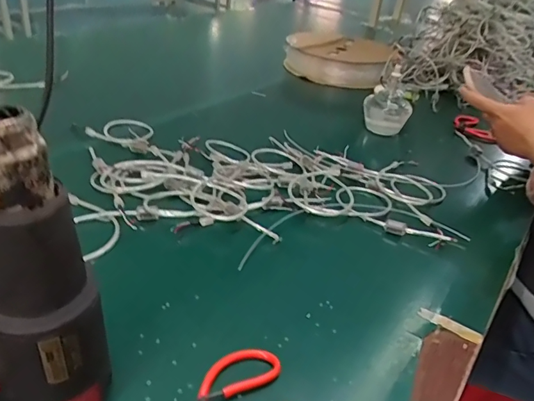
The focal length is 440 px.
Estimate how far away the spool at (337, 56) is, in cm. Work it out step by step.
Opposite edges: (285, 49), (383, 70)
Physical span ≈ 27.6 cm
Span in the image = √((383 - 285)² + (70 - 49)²) = 100 px
Depth = focal length · physical span / span in the image = 440 · 27.6 / 100 = 121.4 cm
